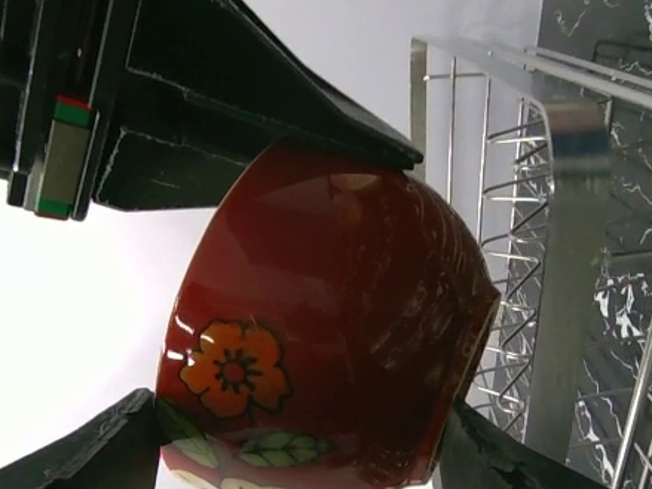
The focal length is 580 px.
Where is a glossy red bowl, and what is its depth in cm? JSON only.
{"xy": [334, 308], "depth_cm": 12.0}
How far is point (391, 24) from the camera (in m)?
0.508
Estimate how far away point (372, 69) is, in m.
0.531
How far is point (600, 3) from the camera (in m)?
0.373
